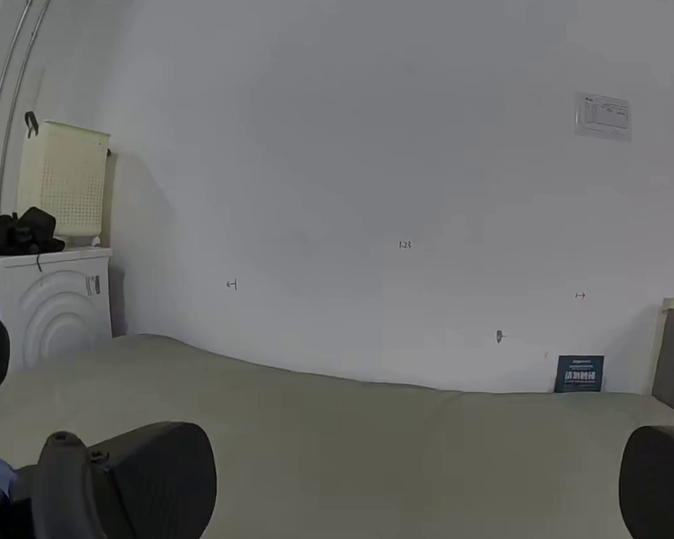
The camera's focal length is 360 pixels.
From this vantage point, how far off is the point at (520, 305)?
42.5 in

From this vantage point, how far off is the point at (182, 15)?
53.7 in

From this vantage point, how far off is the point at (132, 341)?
52.6 in

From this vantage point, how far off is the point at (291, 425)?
34.1 in

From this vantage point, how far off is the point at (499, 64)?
40.4 in

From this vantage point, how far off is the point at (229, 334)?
54.4 in

